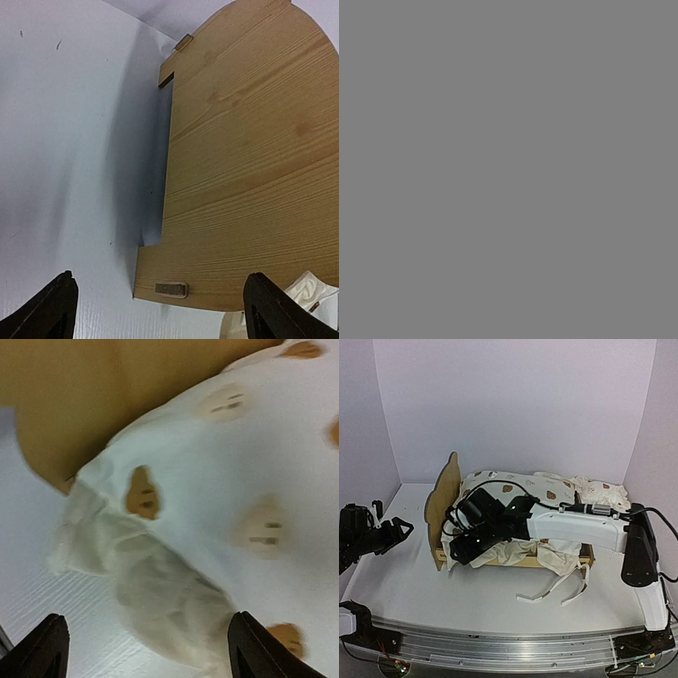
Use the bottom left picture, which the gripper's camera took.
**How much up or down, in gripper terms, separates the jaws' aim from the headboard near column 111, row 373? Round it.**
9 cm up

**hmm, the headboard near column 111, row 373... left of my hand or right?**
left

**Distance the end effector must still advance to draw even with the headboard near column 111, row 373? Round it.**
12 cm

